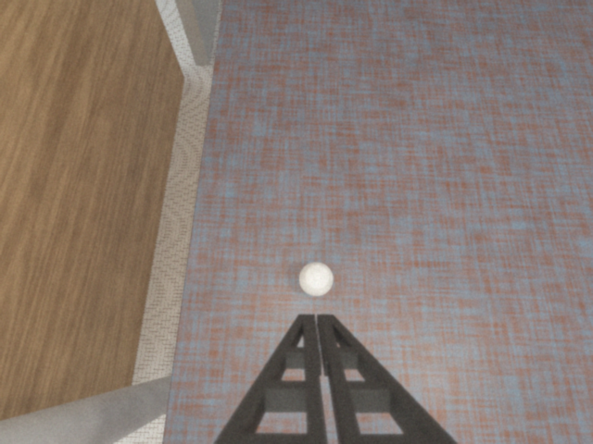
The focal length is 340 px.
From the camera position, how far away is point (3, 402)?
0.57 metres

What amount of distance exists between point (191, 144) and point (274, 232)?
1040mm

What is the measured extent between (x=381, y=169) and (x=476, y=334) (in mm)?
239

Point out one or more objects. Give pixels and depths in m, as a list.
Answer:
- ball (316, 278): 0.375 m

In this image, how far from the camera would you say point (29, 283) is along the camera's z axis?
618mm

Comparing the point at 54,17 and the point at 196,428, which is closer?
the point at 196,428

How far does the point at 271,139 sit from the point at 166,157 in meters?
0.92

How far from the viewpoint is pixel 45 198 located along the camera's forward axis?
65.4 cm

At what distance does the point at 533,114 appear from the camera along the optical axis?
1.675ft

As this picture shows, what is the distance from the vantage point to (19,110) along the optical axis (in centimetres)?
58.5

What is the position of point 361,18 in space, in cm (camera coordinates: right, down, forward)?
(11.1, -34.5, 56.9)

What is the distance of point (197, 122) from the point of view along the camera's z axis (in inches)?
54.26

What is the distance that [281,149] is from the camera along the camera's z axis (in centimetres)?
47.7

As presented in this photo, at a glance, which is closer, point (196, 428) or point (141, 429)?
point (196, 428)

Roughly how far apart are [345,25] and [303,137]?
0.765ft

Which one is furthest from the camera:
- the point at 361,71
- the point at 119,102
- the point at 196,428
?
the point at 119,102

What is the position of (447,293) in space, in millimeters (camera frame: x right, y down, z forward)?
(187, 89, 413)

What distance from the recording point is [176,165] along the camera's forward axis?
130.8 centimetres
